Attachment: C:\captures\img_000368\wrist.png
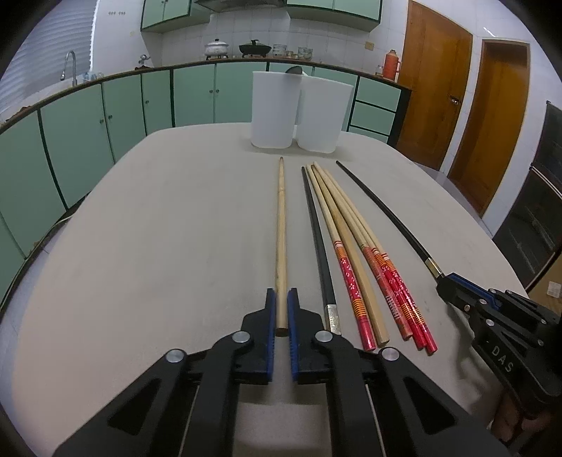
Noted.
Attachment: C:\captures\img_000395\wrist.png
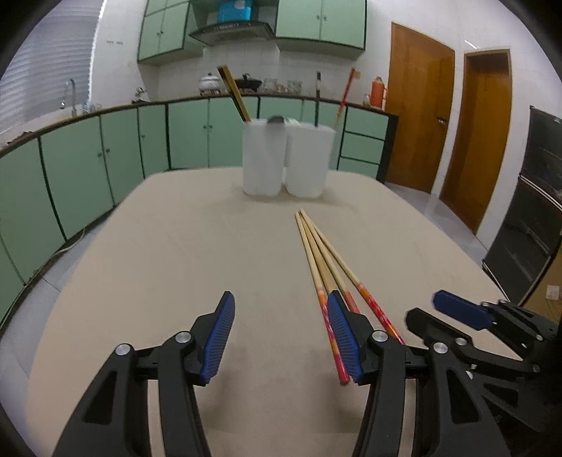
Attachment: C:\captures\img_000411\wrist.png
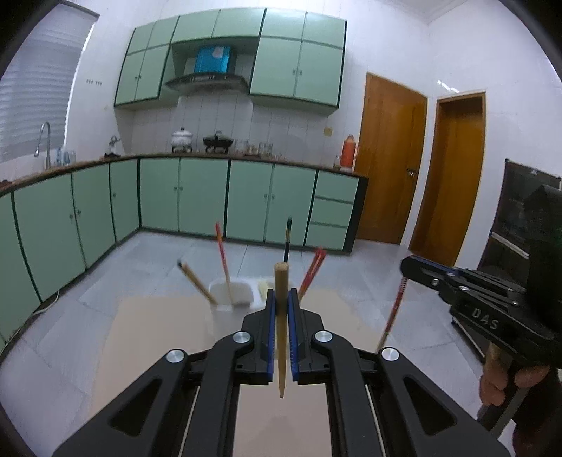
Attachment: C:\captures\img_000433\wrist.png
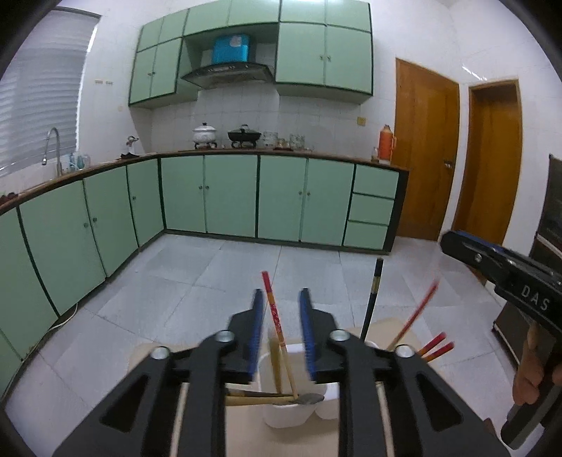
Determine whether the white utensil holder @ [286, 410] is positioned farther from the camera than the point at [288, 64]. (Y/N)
N
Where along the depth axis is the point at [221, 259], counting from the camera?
1595 mm
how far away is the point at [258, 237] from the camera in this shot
1865 mm
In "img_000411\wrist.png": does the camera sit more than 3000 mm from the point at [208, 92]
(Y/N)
N
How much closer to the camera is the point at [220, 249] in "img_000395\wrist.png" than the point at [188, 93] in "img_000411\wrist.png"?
1629 mm
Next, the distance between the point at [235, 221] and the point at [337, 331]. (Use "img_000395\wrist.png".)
218 mm
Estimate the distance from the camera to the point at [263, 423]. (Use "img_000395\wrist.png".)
94 mm
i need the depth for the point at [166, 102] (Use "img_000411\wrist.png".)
1761 mm
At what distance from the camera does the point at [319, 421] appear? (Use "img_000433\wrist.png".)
231 mm
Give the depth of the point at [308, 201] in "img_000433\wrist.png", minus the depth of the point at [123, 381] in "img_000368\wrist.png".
1598 mm
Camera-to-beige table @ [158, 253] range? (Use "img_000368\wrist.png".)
145 mm
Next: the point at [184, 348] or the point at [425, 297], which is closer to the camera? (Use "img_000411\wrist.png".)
the point at [184, 348]
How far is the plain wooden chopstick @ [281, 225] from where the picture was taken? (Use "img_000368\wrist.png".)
181 mm
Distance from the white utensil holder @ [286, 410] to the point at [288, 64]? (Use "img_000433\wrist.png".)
1925 mm
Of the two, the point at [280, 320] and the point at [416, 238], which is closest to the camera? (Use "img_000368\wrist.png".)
the point at [280, 320]
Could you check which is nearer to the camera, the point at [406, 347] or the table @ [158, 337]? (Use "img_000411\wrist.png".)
the table @ [158, 337]
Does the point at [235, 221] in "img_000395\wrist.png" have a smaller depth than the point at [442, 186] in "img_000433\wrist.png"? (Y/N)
Y
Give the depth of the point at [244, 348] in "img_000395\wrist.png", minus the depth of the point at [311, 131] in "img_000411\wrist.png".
-1942 mm
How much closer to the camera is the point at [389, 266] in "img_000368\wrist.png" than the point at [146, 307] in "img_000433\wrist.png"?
883 mm
